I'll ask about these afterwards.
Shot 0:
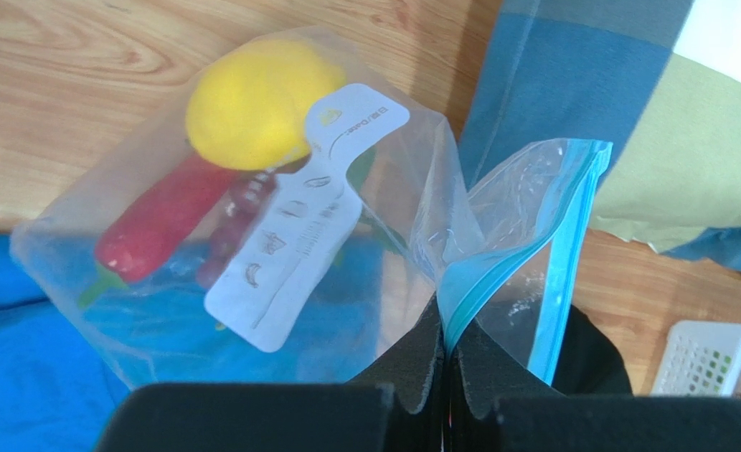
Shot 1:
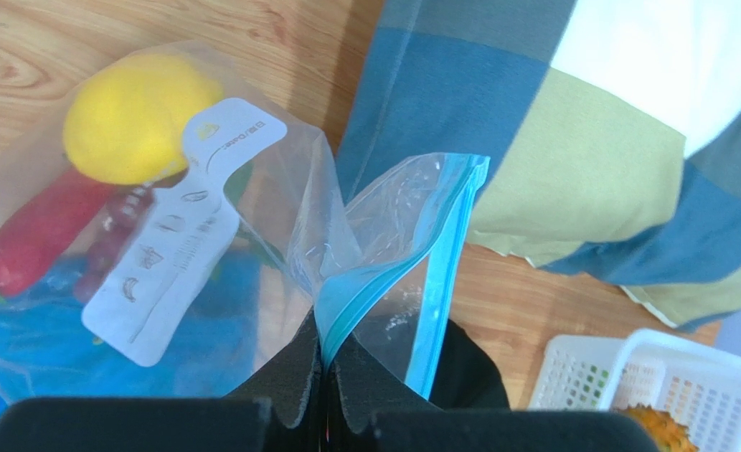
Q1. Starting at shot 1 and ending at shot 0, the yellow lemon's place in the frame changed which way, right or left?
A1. right

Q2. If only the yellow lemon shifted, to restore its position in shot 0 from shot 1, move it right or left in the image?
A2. right

